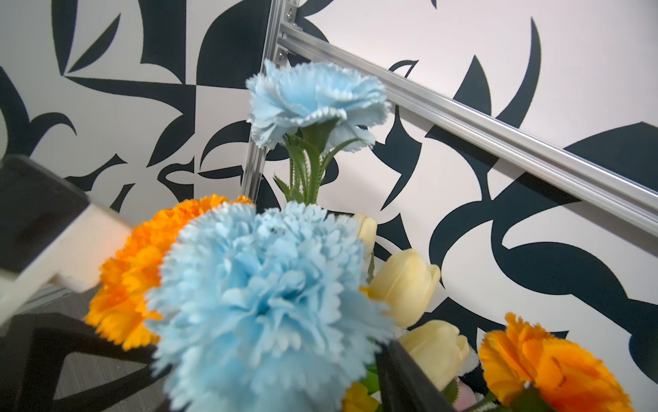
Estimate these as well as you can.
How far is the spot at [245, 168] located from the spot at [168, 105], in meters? Approx. 0.218 m
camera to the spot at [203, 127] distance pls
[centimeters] Approx. 43.8 cm
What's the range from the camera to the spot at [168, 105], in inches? Approx. 14.8 in
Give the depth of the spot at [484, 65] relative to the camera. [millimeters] Approx. 281 mm
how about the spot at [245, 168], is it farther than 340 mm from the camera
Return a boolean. True
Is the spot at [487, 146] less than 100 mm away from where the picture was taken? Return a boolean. False
